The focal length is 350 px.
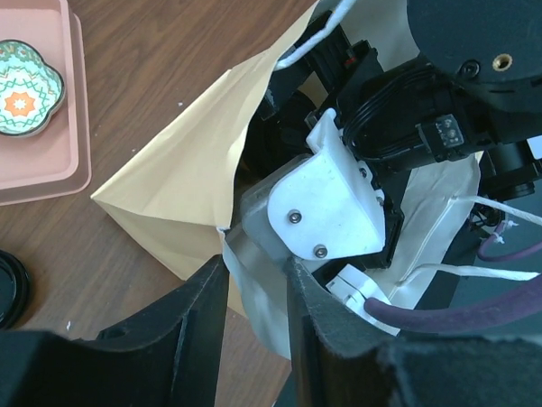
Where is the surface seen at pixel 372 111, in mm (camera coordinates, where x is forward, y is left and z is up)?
(174, -51, 46)

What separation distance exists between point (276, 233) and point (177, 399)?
8.7cm

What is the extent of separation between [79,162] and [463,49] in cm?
36.5

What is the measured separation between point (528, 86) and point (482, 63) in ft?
0.049

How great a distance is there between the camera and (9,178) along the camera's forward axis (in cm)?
35.8

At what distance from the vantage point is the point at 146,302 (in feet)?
1.233

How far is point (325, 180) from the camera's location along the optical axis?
13.8 cm

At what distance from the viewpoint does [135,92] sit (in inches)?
16.87

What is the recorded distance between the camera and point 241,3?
50.0cm

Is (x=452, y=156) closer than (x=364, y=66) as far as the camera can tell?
Yes

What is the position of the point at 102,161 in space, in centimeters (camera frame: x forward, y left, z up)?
(39.9, 19.1, 4.7)

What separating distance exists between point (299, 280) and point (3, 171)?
1.242ft

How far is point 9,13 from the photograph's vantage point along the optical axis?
15.61 inches

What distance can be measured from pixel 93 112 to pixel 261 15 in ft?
0.889

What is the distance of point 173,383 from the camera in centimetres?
6.5

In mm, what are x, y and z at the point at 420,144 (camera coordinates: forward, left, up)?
(170, -73, 29)

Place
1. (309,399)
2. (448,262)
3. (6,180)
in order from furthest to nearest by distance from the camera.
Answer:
(448,262)
(6,180)
(309,399)

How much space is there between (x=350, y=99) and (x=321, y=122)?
2.9 cm

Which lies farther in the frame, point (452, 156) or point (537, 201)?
point (537, 201)

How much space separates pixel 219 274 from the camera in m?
0.121

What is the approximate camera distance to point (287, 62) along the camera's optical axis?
7.29 inches

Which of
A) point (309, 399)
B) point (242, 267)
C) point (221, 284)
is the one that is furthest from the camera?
point (242, 267)

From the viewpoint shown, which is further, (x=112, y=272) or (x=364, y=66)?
(x=112, y=272)
